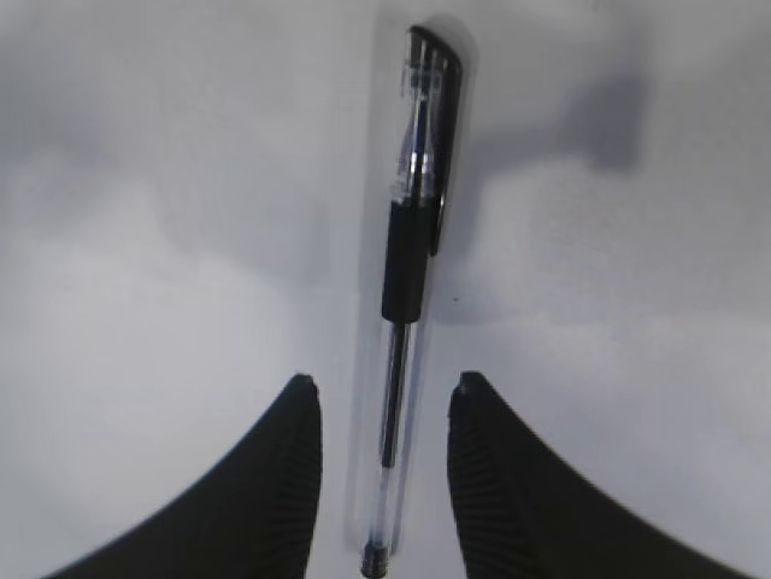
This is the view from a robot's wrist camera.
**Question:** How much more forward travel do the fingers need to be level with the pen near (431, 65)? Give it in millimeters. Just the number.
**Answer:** 36

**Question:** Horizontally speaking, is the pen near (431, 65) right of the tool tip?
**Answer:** Yes.

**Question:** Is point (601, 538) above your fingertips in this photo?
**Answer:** No.

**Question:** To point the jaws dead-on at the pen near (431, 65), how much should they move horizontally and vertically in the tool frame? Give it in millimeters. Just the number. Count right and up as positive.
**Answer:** [12, 60]

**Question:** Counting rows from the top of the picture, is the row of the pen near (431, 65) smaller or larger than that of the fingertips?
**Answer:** Smaller.

